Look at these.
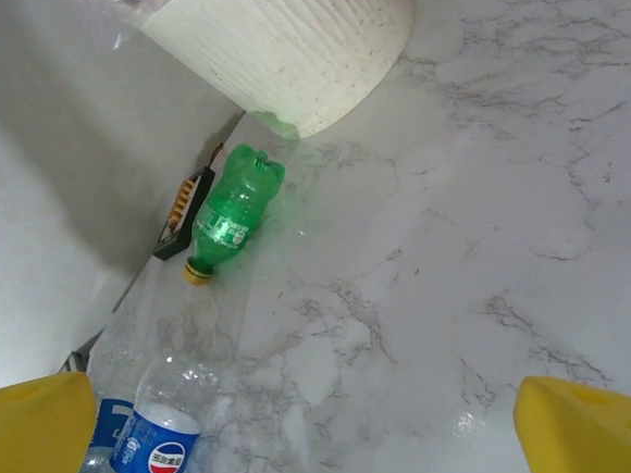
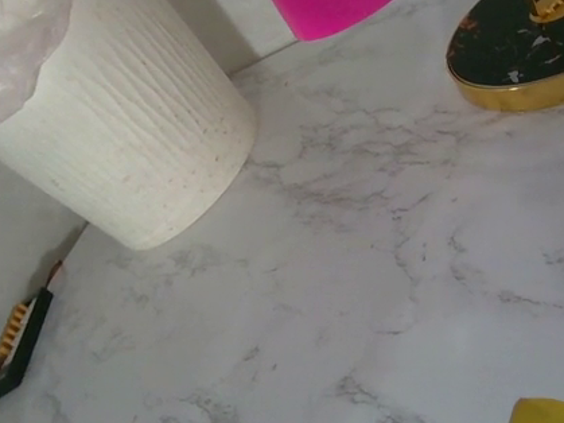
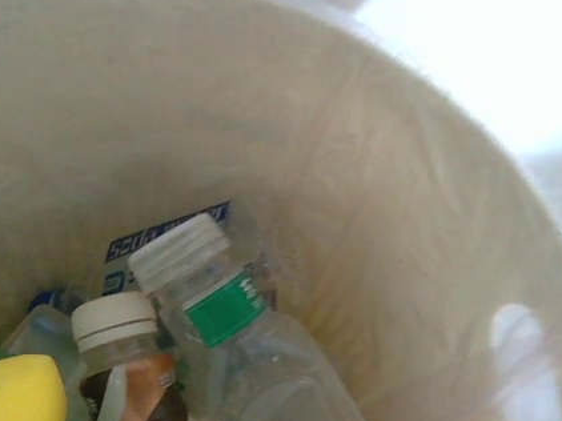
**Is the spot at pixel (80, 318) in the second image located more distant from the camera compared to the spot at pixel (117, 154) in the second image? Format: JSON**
{"estimate": true}

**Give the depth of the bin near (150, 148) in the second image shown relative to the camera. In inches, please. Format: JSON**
{"estimate_in": 19.2}

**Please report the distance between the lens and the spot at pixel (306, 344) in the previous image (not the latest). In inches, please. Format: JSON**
{"estimate_in": 13.1}

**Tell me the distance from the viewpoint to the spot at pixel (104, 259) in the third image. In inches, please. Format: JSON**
{"estimate_in": 11.5}

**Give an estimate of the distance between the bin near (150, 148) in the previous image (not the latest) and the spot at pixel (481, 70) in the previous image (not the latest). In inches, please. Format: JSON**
{"estimate_in": 11.3}

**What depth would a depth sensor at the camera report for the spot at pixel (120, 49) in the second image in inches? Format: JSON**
{"estimate_in": 17.7}

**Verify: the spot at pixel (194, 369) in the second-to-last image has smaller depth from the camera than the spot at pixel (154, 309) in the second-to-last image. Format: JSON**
{"estimate": true}

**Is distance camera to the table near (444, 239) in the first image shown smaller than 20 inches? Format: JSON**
{"estimate": true}

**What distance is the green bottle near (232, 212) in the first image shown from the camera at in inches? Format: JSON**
{"estimate_in": 16.8}

